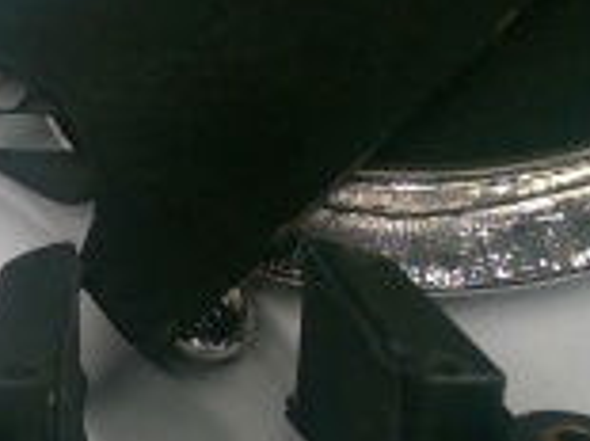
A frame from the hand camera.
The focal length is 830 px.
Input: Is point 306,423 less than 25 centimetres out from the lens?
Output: Yes.
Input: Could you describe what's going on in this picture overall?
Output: This is a dim, blurry close-up with a large dark shape covering much of the view. Two black gripper fingers reach in from the bottom, and a curved, sparkly silvery band runs along the right side. Everything sits in front of a pale grey surface.
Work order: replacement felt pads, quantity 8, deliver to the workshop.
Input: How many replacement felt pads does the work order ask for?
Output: The work order asks for 8 replacement felt pads.
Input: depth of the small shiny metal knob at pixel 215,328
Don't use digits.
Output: Ten centimetres.
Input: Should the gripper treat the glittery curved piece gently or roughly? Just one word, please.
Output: Gently
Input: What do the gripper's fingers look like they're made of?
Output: They look like black plastic or rubber.
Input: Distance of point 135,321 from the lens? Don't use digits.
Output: Nine centimetres.
